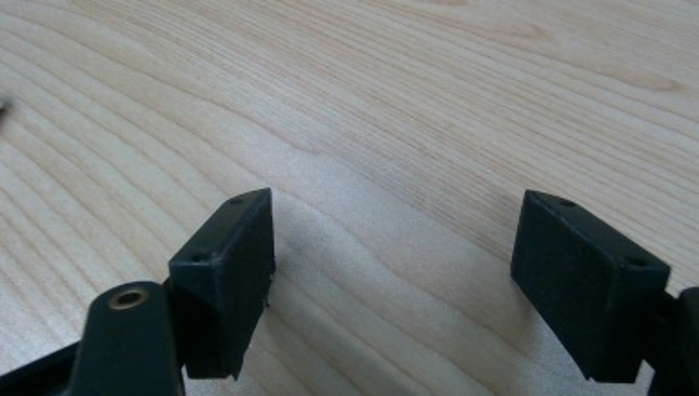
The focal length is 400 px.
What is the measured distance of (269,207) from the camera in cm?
9.1

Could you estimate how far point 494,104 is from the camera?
13.3cm

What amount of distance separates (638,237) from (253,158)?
11.4cm

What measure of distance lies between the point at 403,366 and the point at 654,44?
152 millimetres

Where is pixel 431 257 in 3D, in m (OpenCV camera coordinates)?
(0.022, 0.016, 0.107)

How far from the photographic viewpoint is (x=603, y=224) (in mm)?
73

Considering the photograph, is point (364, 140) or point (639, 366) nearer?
point (639, 366)

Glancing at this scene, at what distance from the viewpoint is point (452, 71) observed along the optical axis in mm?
141

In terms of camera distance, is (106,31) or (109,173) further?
(106,31)

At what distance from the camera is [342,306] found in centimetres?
10.1

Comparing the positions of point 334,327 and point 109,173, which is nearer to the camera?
point 334,327

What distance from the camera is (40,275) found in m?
0.106

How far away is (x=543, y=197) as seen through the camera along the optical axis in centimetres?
8.4

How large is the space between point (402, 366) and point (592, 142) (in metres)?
0.093

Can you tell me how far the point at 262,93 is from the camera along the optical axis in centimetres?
13.7

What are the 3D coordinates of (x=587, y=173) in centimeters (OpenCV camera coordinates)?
(7.3, -0.7, 11.9)

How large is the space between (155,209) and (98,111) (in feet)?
0.157

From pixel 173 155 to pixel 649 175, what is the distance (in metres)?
0.147

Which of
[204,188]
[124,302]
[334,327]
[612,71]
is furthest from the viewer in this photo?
[612,71]

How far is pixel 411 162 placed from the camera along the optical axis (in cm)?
12.2

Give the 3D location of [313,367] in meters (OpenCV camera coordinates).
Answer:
(-0.009, 0.040, 0.094)

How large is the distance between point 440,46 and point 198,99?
0.090 meters

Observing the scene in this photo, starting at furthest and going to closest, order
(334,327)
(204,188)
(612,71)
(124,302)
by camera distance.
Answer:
(612,71) > (204,188) > (334,327) > (124,302)
